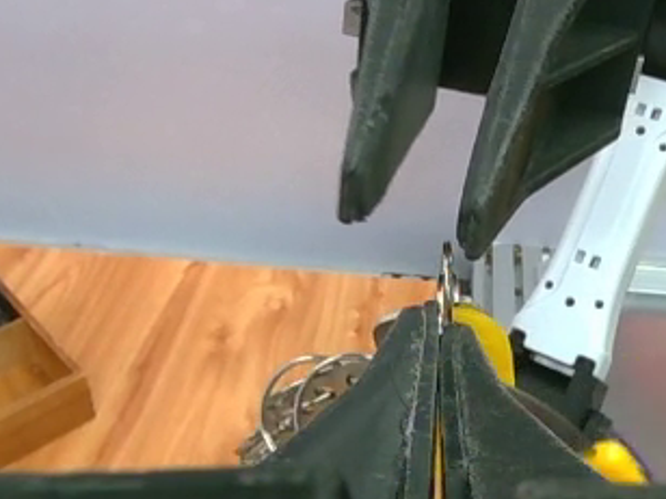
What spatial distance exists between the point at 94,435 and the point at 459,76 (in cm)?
54.3

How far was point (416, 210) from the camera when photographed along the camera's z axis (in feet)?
2.795

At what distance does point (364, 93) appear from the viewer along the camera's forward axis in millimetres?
154

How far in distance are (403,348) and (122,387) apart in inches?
24.60

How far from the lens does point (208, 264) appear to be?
84.3 cm

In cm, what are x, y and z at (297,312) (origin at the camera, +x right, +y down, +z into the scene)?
(-3.0, 5.7, 78.4)

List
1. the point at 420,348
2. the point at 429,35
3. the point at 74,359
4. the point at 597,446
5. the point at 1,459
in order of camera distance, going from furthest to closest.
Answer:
the point at 74,359 > the point at 1,459 > the point at 597,446 > the point at 429,35 > the point at 420,348

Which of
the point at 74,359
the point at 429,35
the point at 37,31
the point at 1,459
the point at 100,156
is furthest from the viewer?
the point at 100,156

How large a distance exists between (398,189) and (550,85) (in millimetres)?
680

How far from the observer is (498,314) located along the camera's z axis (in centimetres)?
78.3

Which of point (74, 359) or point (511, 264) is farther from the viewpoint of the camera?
point (511, 264)

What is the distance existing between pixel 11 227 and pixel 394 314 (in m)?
0.431

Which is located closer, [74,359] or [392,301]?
[74,359]

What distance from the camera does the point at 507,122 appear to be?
5.79 inches

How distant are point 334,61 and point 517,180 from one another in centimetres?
62.9

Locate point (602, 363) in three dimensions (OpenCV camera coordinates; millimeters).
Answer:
(166, 71, 506)

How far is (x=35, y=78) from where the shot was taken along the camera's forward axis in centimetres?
82.6

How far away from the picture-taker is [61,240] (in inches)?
36.87

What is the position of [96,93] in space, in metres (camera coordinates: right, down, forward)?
(-0.220, -0.147, 0.826)

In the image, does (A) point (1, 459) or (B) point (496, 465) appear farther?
(A) point (1, 459)

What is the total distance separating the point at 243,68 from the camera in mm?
786

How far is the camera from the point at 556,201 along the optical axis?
833 millimetres

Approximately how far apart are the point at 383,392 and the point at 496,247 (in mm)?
779
